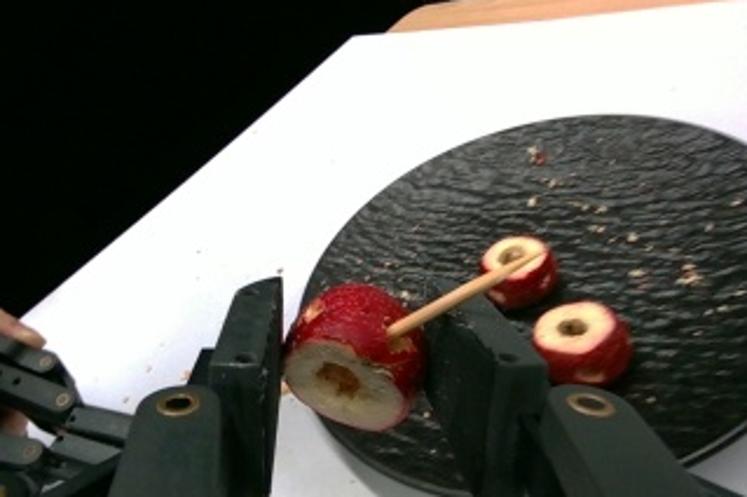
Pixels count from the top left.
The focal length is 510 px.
Q: From this vantage point, how far off is the fruit near <352, 371>? Tell me briefly.
A: Looking through the camera, the fruit near <352, 371> is about 3.6 in away.
Q: what depth is the black plate near <666, 212> at
Tell me briefly.
A: The distance between the lens and the black plate near <666, 212> is 8.3 in.
Q: How wide is the fruit near <352, 371>, so I know how far to open the claw? Tell me briefly.
A: The fruit near <352, 371> is roughly 1.0 in across.
